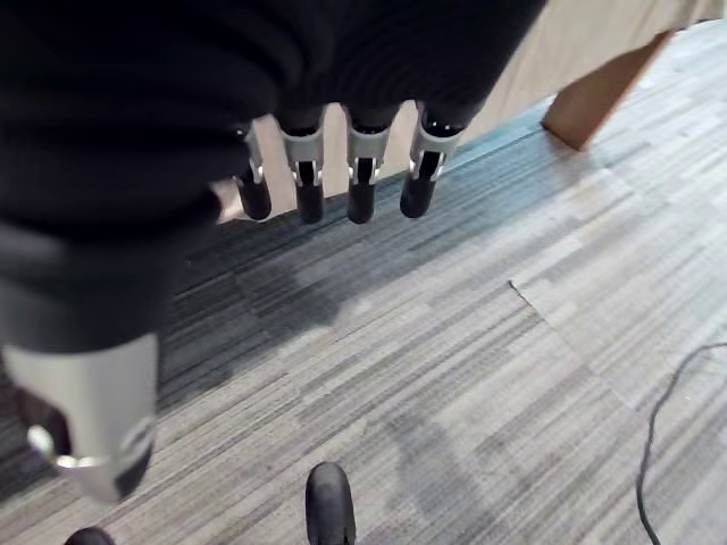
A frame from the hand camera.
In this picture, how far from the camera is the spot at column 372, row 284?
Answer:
71.9cm.
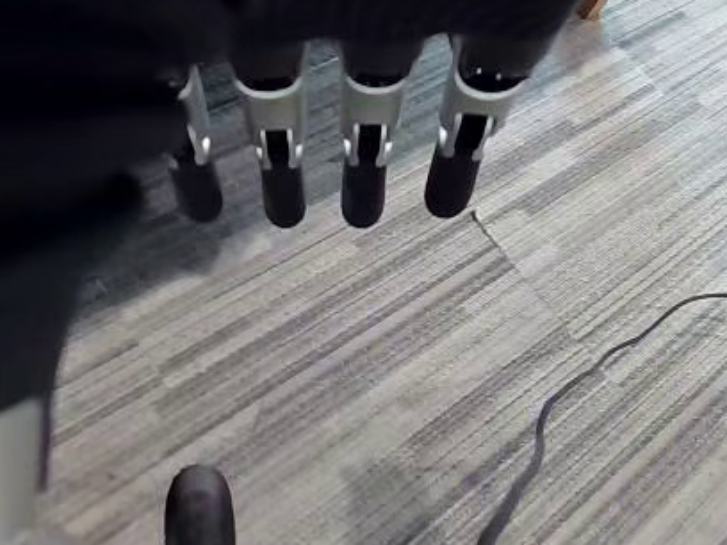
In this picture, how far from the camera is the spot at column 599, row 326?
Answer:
73.5cm.
